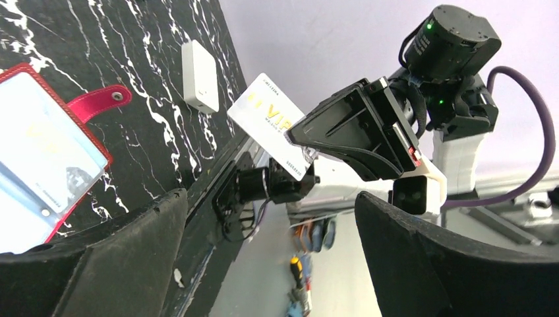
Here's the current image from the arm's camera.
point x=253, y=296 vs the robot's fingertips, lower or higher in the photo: lower
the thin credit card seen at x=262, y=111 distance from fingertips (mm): 110
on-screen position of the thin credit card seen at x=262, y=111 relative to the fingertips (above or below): above
